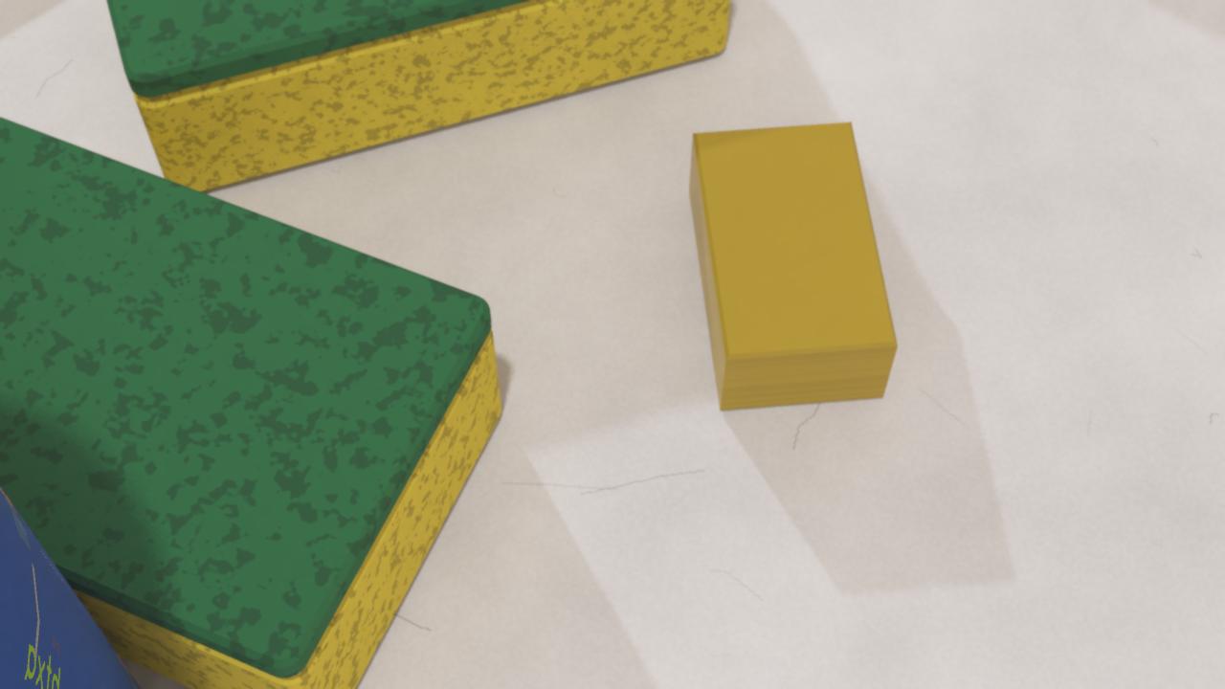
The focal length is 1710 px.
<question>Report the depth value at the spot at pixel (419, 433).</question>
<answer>~26.0cm.</answer>
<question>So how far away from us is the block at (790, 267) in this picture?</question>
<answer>~29.5cm.</answer>
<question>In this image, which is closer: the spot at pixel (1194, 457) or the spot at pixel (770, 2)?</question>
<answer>The spot at pixel (1194, 457).</answer>
